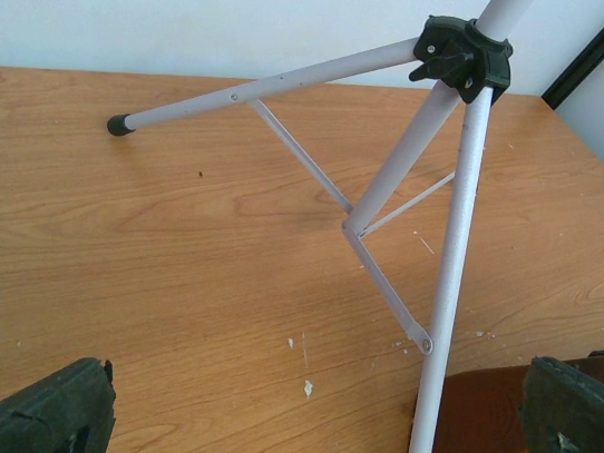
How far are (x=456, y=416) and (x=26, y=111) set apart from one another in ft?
1.46

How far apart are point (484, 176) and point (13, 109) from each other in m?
0.56

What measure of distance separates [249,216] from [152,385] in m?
0.18

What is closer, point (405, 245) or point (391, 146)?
point (405, 245)

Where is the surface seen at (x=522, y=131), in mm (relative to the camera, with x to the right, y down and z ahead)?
(369, -159, 720)

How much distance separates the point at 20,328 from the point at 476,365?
14.72 inches

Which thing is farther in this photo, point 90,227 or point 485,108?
point 90,227

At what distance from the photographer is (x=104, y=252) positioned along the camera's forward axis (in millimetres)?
349

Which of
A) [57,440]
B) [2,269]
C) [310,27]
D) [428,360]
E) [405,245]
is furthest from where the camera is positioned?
[310,27]

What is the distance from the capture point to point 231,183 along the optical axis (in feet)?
1.44

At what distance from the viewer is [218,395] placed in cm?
31.2

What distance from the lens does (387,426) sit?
1.112 feet

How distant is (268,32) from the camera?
51.8 centimetres

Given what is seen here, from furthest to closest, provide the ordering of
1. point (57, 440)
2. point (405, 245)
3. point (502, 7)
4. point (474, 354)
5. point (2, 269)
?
point (405, 245) > point (474, 354) > point (2, 269) > point (502, 7) > point (57, 440)

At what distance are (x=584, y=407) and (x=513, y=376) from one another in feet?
0.71

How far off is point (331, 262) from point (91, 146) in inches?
9.82

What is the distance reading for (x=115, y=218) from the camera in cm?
37.0

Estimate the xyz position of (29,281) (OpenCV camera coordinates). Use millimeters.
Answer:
(-198, 40, 317)

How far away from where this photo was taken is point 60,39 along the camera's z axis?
0.44 metres

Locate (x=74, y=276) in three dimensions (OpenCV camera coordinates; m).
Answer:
(-0.172, 0.038, 0.329)

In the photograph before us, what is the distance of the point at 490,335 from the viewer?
430 millimetres

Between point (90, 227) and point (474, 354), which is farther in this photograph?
point (474, 354)

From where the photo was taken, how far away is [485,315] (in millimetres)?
443
